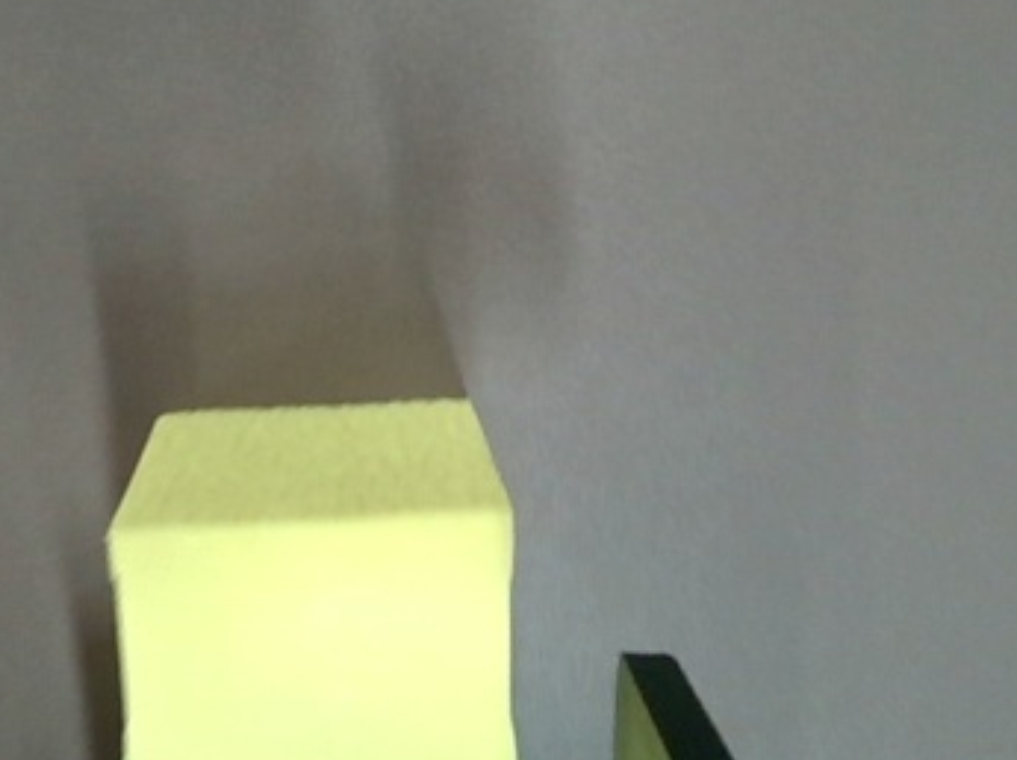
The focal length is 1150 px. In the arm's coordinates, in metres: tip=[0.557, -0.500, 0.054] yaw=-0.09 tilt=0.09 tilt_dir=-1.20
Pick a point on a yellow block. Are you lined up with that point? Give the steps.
Yellow block: pixel (313, 555)
Where the gripper would land: (279, 718)
Offset right in the image ≈ 0.006 m
Offset up in the image ≈ 0.028 m
Image right, in the arm's axes = (cos(yaw), sin(yaw)) = (cos(-0.09), sin(-0.09)) = (0.996, -0.090)
Image up, in the arm's axes = (-sin(yaw), cos(yaw)) = (0.090, 0.996)
Move = offset right · image right + offset up · image up = 0.006 · (0.996, -0.090) + 0.028 · (0.090, 0.996) = (0.008, 0.027) m
Goal = tip + move = (0.557, -0.500) + (0.008, 0.027) = (0.565, -0.473) m
Length of the move = √(0.008² + 0.027²) = 0.028 m
Lined up (within 0.02 m)? 0.028 ≥ 0.02, so no
